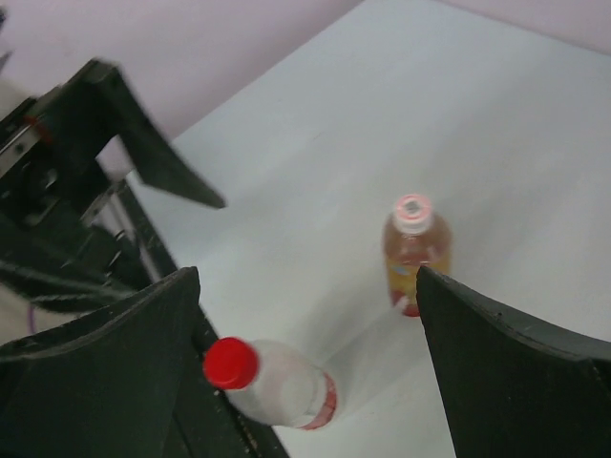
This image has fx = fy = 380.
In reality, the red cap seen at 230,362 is 35 millimetres wide.
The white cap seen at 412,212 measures 31 millimetres across.
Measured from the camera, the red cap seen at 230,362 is 235 millimetres away.
